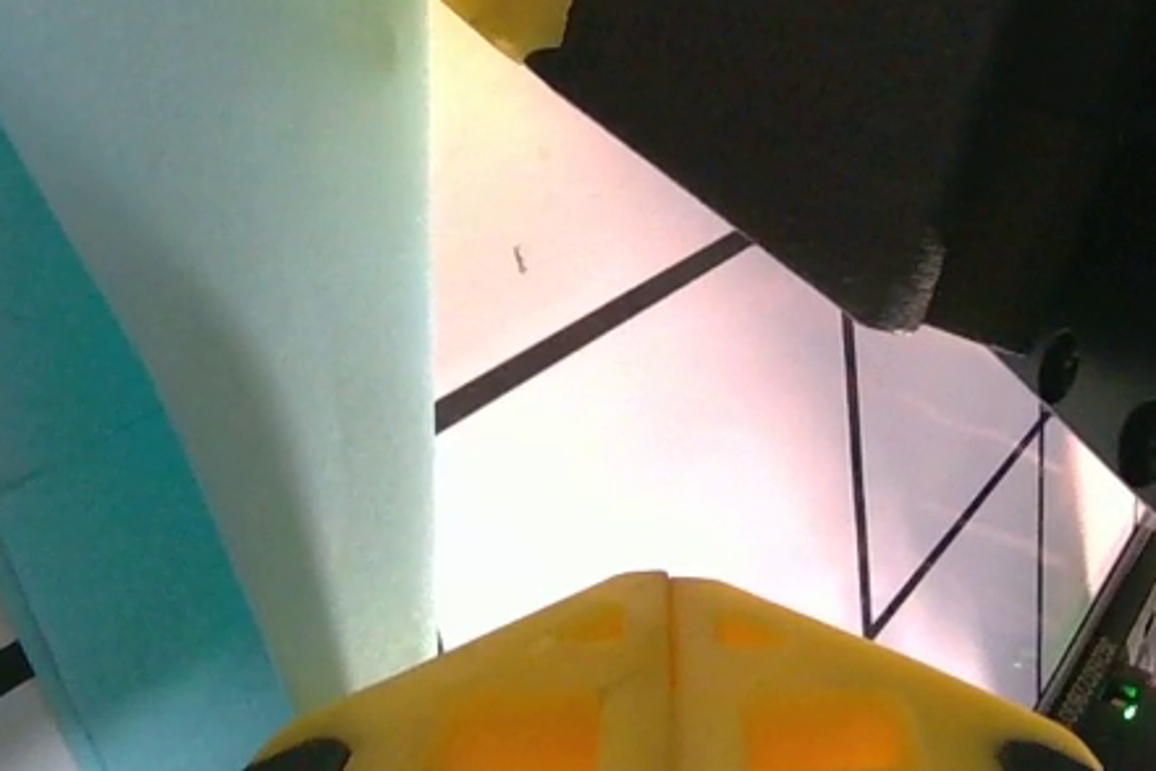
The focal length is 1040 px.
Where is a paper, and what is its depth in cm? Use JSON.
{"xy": [195, 51], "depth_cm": 9.2}
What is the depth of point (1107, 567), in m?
0.368
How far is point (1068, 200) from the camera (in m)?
0.082
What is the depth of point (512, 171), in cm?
12.3
